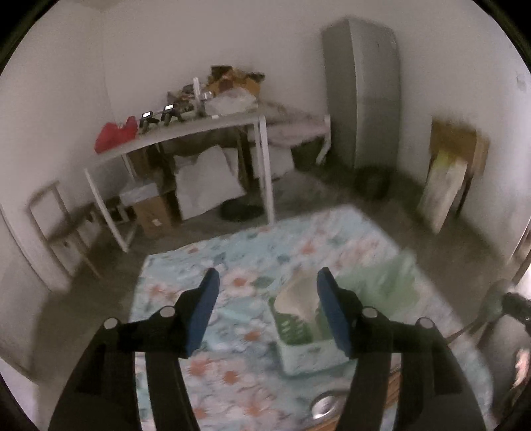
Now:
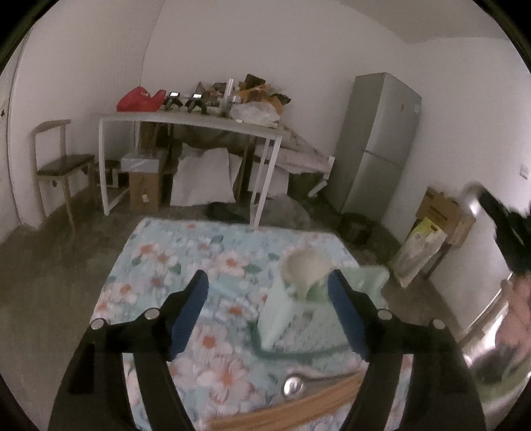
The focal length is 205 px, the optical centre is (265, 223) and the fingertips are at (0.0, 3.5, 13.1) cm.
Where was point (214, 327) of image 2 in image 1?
[233, 360]
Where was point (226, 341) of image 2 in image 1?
[248, 372]
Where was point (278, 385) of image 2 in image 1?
[308, 407]
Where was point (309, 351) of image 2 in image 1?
[339, 363]
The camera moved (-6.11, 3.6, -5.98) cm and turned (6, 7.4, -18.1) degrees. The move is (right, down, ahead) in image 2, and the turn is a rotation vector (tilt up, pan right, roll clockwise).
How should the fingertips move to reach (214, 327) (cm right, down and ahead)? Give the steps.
Match in image 1: (233, 360)
Lens distortion: too large to triangulate
Depth: about 27.0 cm
Right of the camera: about -7.6 cm
Down from the camera: about 15.5 cm
From the fingertips = (right, down, depth) - fingertips = (-7.6, 15.5, 27.0) - (0.0, 3.5, 13.1) = (-7.6, 12.0, 13.9) cm
Is that point where the fingertips would close? no
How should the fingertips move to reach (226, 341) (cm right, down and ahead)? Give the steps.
Match in image 1: (248, 372)
Lens distortion: too large to triangulate
Depth: about 25.5 cm
Right of the camera: about -5.6 cm
Down from the camera: about 17.0 cm
From the fingertips = (right, down, depth) - fingertips = (-5.6, 17.0, 25.5) - (0.0, 3.5, 13.1) = (-5.6, 13.5, 12.4) cm
Is that point where the fingertips would close? no
